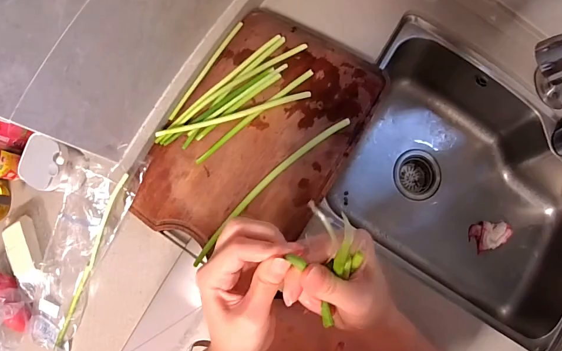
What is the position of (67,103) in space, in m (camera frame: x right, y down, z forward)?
(-0.244, -0.084, 0.355)

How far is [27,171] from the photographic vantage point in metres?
0.483

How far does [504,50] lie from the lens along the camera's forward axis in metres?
0.563

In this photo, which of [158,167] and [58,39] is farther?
[158,167]

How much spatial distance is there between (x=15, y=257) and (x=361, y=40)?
2.392 ft

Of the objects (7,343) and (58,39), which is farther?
(7,343)

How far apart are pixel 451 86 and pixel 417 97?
9.0 cm

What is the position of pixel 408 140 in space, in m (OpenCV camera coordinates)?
(0.279, -0.077, 0.755)

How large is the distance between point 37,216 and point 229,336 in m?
0.550

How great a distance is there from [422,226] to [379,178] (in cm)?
14.3

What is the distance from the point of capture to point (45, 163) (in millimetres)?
482

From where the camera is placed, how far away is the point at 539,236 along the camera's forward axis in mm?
686

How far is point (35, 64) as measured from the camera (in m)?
0.283

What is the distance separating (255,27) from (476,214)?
0.608m

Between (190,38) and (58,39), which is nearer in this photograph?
(58,39)

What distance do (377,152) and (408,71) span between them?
0.189 meters

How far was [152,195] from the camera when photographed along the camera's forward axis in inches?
20.92

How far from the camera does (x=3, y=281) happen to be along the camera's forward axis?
51.0cm

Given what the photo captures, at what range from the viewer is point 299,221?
0.518 m

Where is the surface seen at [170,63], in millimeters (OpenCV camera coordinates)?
(-164, -170, 506)

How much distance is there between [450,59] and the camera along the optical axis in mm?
623
